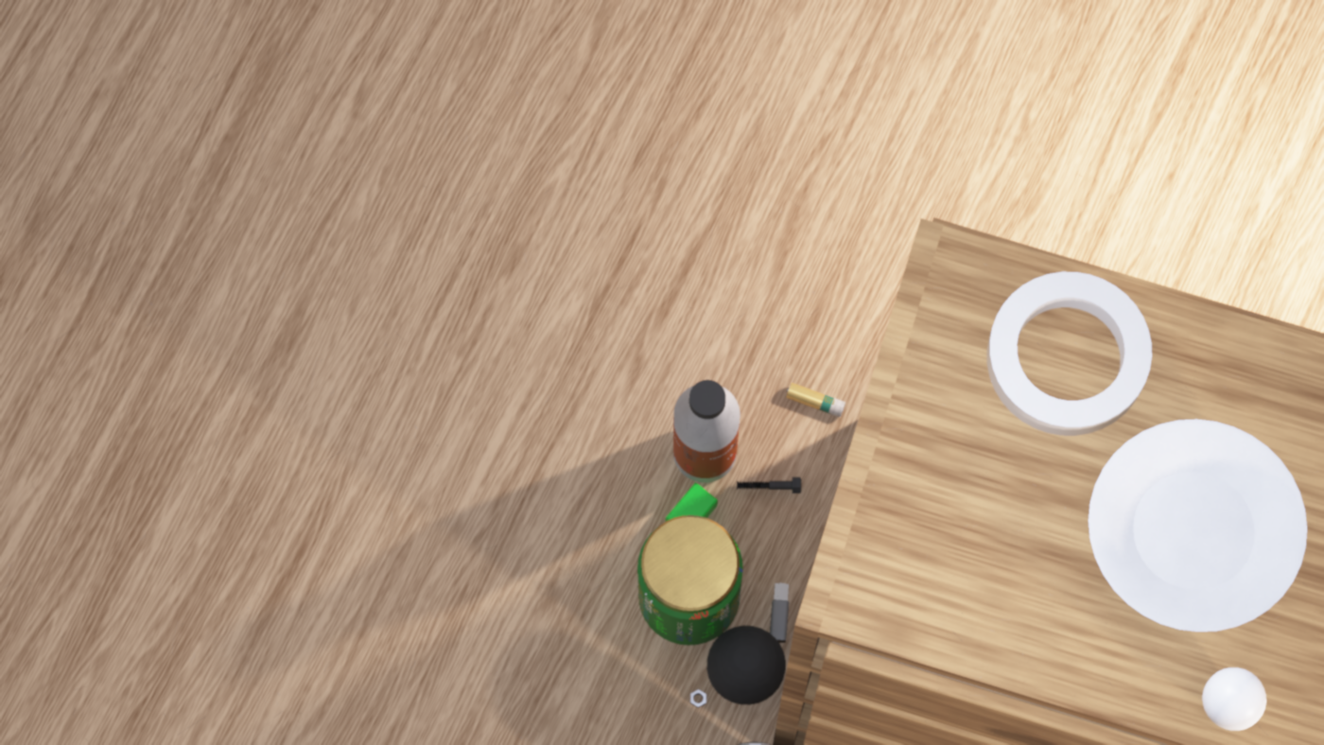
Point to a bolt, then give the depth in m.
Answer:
(773, 485), 2.876 m

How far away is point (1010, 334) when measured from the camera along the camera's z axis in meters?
2.355

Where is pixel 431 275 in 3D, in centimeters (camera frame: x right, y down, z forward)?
(-20.2, -8.5, 293.9)

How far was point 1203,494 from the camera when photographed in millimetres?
2344

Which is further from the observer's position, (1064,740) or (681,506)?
(681,506)

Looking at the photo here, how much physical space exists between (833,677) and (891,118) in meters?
0.740

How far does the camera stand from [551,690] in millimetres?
2837

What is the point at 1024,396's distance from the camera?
234.3cm

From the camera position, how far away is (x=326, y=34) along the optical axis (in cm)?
300.1

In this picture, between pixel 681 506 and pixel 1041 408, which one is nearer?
pixel 1041 408

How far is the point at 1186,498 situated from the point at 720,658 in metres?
0.565

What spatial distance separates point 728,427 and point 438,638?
317 mm

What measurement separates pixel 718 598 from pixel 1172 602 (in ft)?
1.676

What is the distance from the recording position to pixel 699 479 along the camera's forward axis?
9.447 ft

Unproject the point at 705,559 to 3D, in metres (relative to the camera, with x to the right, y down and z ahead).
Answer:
(0.036, 0.152, 2.731)

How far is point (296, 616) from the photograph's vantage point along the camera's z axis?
9.367ft

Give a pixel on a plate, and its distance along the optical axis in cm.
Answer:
(1197, 525), 233.8 cm

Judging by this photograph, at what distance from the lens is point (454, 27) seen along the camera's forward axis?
300.3cm
